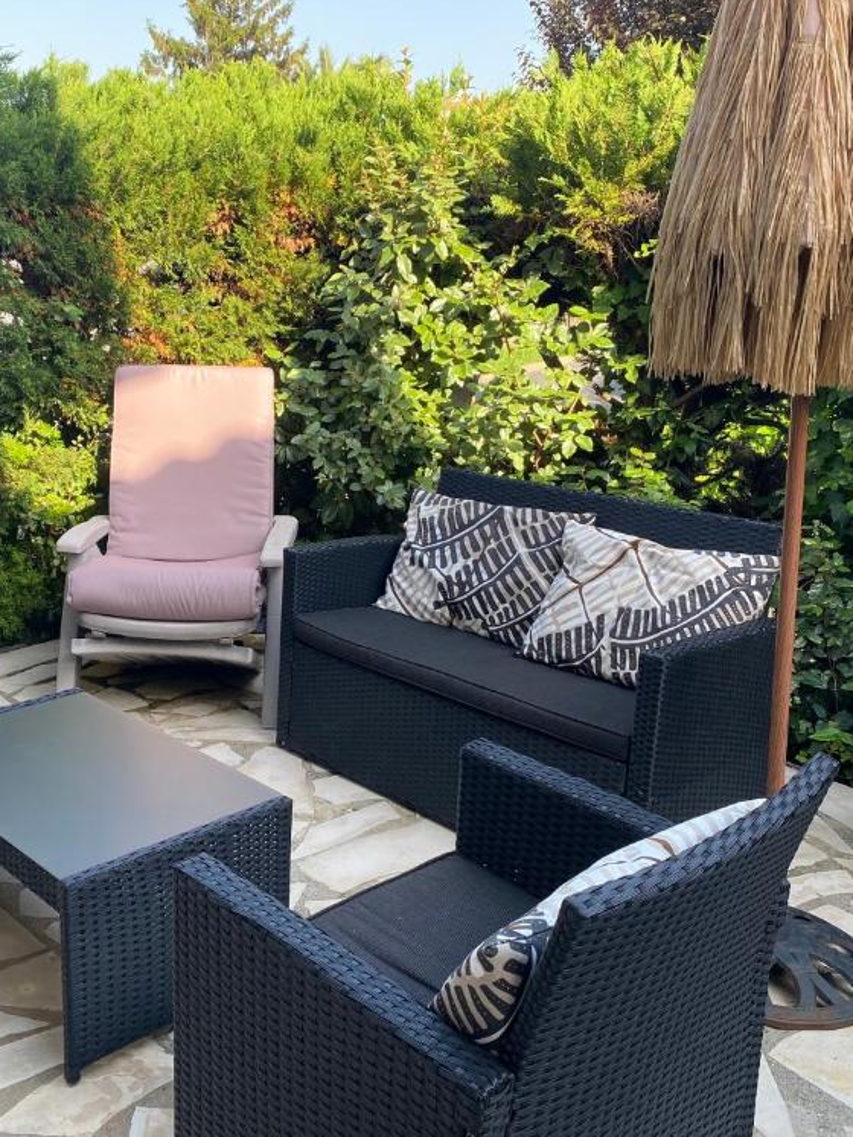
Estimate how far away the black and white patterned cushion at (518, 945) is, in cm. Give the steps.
Endpoints: (477, 1044), (751, 800)
Real size: about 41.8 cm
Size in pixels = sqrt((751 - 477)^2 + (1044 - 800)^2) = 367 px
Focal length: about 1120 px
Distance from the camera = focal length * real size / size in pixels = 1120 * 41.8 / 367 = 127.6 cm
